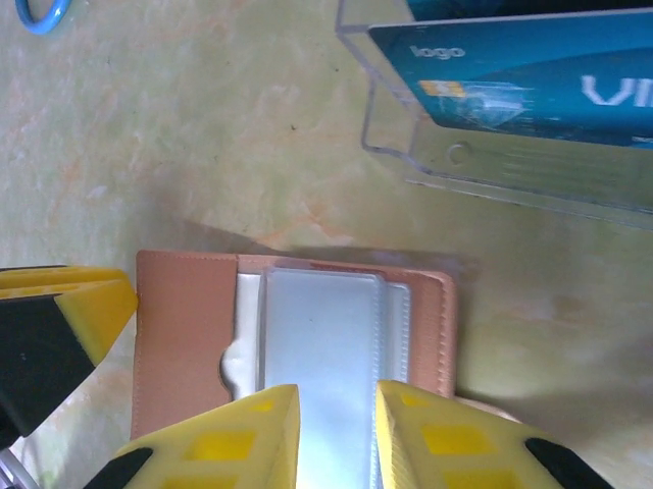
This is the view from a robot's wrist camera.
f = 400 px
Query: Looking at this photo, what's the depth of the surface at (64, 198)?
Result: 0.314 metres
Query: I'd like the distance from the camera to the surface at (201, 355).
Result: 0.192 metres
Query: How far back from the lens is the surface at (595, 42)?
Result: 0.069 metres
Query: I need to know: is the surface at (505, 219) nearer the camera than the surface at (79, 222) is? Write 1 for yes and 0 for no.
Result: 1
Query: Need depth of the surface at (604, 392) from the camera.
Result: 0.109 metres
